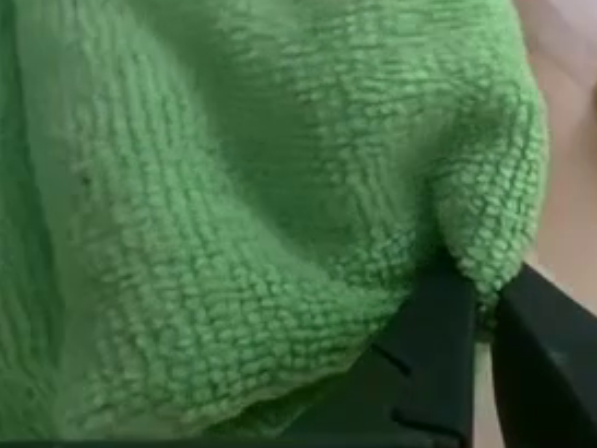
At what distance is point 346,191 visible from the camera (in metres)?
0.10

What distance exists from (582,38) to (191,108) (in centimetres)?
9.5

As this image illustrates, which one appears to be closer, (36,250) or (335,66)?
(335,66)

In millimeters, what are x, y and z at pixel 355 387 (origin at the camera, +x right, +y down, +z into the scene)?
(5, 15, 67)

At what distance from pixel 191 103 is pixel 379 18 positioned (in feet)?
0.09

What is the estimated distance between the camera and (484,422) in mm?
129

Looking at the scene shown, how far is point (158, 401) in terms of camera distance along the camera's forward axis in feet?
0.30

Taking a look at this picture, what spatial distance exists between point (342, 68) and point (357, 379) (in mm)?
44

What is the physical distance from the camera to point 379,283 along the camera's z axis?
9.9cm

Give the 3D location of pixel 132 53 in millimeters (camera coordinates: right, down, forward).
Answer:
(-22, -24, 102)

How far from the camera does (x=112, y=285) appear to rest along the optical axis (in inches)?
3.71

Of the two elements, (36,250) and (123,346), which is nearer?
(123,346)

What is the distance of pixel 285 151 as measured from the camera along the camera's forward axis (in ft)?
0.32

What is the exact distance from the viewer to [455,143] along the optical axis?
9.7 centimetres

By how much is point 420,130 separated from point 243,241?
28 millimetres

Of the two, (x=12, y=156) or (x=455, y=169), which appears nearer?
(x=455, y=169)

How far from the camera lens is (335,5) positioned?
0.317 feet

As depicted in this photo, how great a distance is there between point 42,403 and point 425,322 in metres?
0.06

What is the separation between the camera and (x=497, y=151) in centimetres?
9.6

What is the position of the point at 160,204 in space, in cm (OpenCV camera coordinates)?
(-1.7, -0.3, 9.6)

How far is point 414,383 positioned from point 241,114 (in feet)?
0.16
